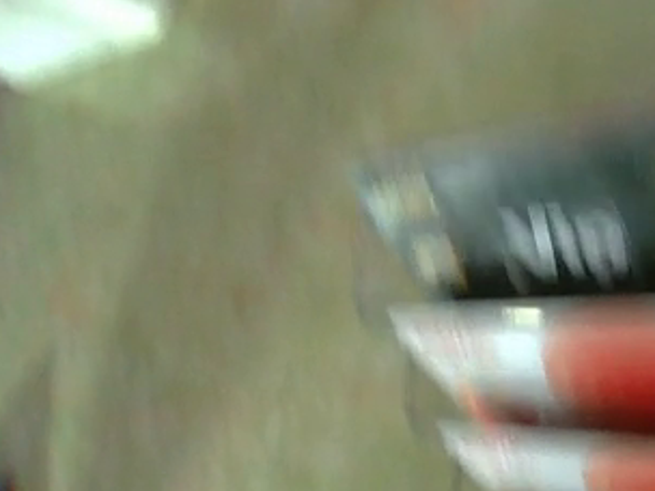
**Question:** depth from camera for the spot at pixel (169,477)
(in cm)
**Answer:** around 42 centimetres

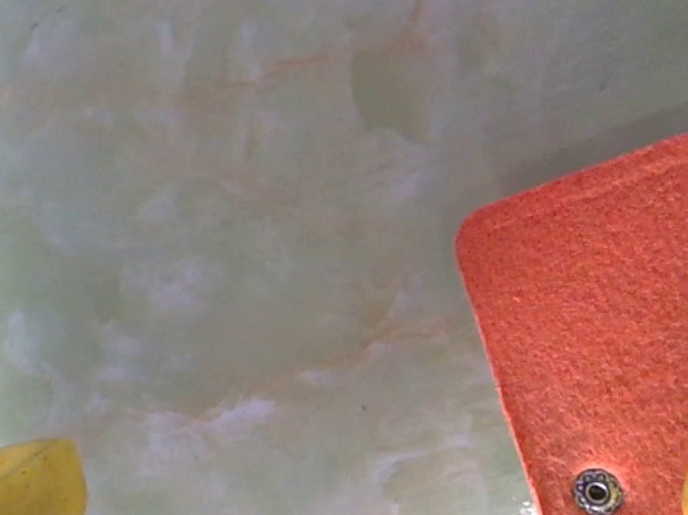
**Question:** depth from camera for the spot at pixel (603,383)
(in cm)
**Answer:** around 10 centimetres

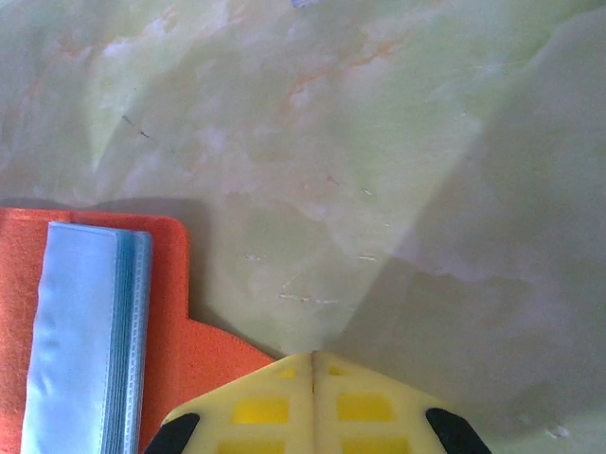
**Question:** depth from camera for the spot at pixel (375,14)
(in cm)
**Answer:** around 9 centimetres

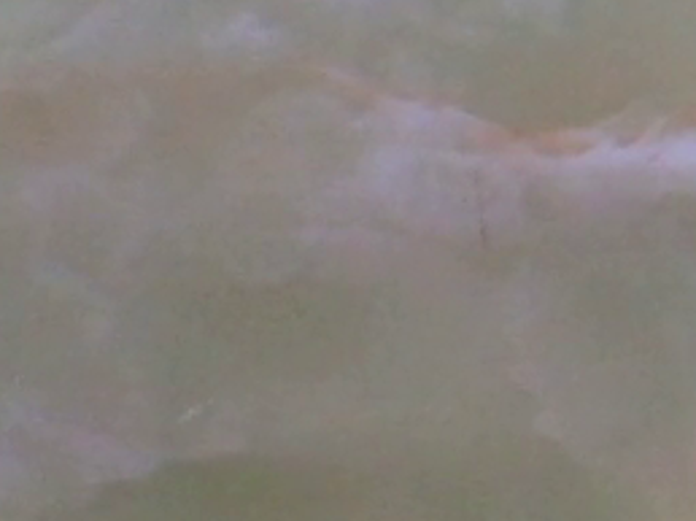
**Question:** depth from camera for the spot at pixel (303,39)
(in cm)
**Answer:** around 10 centimetres

